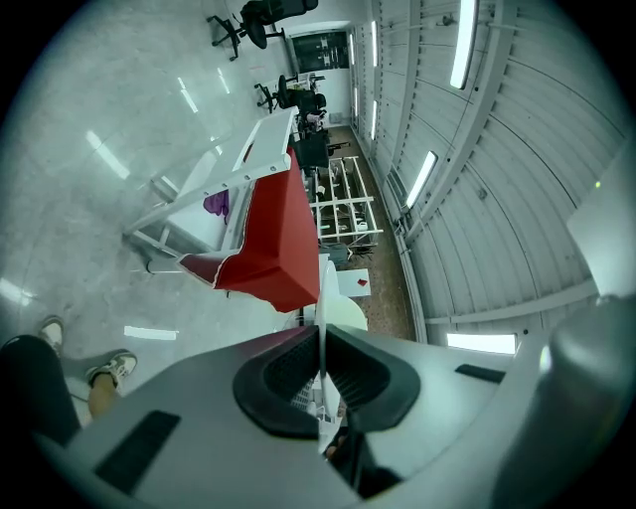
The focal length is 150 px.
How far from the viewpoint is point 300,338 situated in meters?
0.081

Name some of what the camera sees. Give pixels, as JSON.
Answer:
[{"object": "red table", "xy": [269, 234]}, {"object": "plate", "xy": [323, 299]}]

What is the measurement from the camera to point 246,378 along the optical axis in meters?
0.046

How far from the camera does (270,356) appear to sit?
0.200 feet

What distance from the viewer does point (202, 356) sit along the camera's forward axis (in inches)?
2.02

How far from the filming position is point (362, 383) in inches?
2.53

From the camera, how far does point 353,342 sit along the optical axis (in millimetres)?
74

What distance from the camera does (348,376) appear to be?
74 millimetres

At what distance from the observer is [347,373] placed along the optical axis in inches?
2.96
